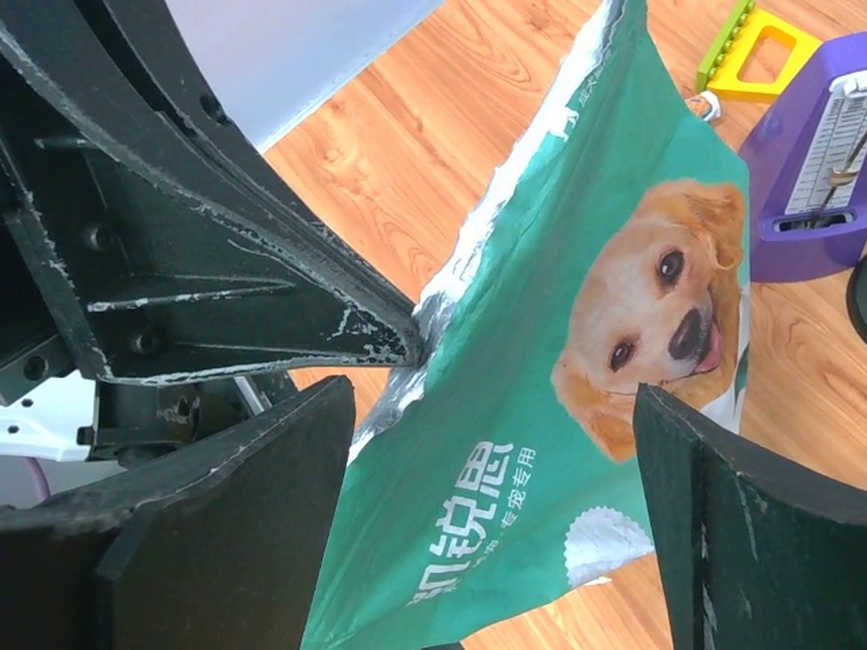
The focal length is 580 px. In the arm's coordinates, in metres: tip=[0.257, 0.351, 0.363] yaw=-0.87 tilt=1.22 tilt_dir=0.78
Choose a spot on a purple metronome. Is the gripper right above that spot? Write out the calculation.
Purple metronome: at (813, 148)
Going straight down, the gripper lands at: (532, 426)
Gap right in the image ≈ 0.155 m
Gap up in the image ≈ 0.190 m
Image right, in the arm's axes = (cos(yaw), sin(yaw)) = (cos(-0.87), sin(-0.87)) = (0.645, -0.764)
Image up, in the arm's axes = (-sin(yaw), cos(yaw)) = (0.764, 0.645)
Move = gap right × image right + gap up × image up = 0.155 × (0.645, -0.764) + 0.190 × (0.764, 0.645) = (0.245, 0.004) m
Goal = tip + move = (0.257, 0.351) + (0.245, 0.004) = (0.502, 0.355) m
Length of the move = √(0.245² + 0.004²) = 0.245 m
Lined up (within 0.02 m)? 0.245 ≥ 0.02, so no
